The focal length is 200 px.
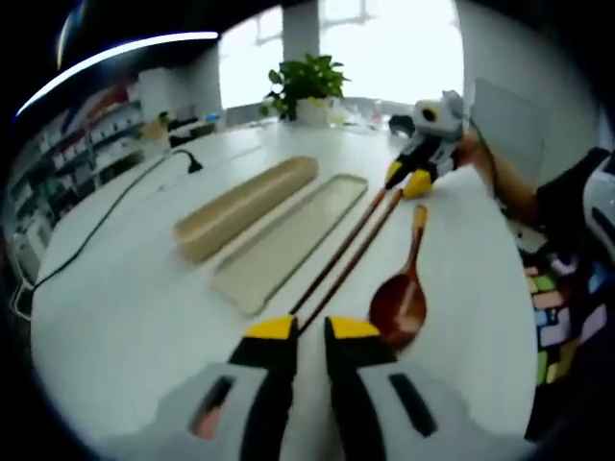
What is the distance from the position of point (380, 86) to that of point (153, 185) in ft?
7.84

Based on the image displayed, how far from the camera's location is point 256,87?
8.780 ft

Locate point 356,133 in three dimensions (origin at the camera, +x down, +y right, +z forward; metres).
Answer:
(-0.337, 0.158, 0.655)

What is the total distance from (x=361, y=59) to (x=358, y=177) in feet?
7.94

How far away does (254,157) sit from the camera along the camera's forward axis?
424 mm

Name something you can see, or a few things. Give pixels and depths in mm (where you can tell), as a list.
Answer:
- wooden spoon (402,288): 120 mm
- white table (125,317)
- deeper beige case (245,206): 200 mm
- flat beige lid (288,245): 182 mm

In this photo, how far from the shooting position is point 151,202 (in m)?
0.28

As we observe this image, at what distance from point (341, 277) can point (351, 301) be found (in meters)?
0.02

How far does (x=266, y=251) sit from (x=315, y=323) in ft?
0.27

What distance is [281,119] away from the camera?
1.14 meters

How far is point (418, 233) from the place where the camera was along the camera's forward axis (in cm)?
17.6

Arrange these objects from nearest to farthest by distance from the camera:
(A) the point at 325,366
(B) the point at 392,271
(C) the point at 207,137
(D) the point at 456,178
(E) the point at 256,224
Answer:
(A) the point at 325,366 < (B) the point at 392,271 < (E) the point at 256,224 < (D) the point at 456,178 < (C) the point at 207,137

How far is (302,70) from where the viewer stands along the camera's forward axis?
683 millimetres

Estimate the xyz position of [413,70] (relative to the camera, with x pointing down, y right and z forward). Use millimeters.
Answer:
(-1701, 1090, 1468)

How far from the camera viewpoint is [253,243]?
18.4 cm

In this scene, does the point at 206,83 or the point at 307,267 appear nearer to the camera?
the point at 307,267

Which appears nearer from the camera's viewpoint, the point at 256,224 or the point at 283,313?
the point at 283,313

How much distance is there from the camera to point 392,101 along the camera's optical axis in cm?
180.3
